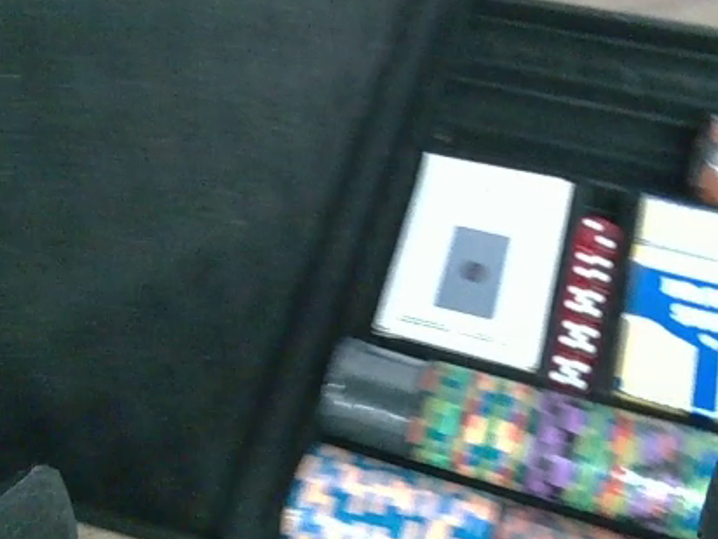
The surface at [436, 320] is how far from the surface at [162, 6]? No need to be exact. 0.16 metres.
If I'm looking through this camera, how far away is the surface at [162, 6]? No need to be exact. 0.21 metres.
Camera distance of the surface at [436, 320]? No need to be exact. 0.28 metres.
